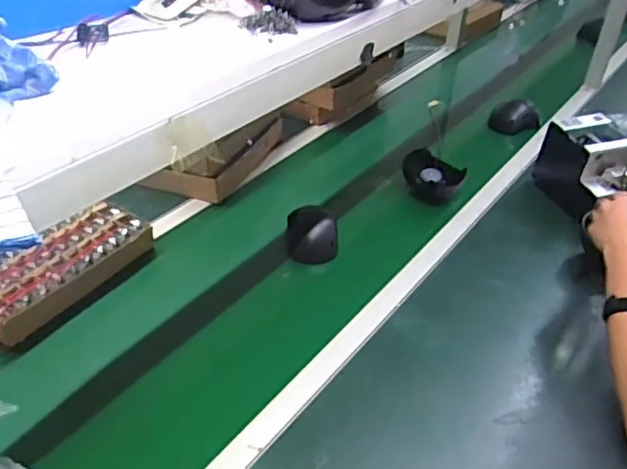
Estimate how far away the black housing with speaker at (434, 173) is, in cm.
120.3
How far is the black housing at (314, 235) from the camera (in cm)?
108.4
